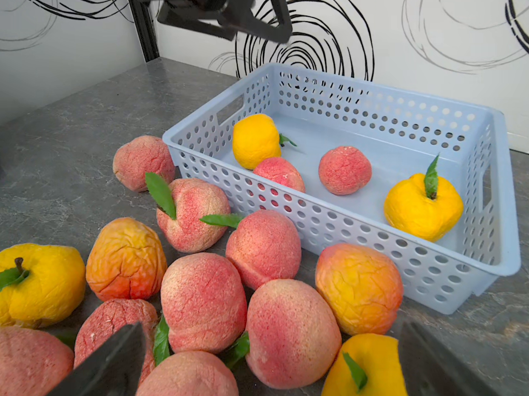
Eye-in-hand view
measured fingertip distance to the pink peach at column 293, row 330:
0.101 m
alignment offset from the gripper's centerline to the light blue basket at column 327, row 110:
0.088 m right; 0.036 m down
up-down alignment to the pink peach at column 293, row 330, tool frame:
0.079 m down
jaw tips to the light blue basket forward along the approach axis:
0.403 m
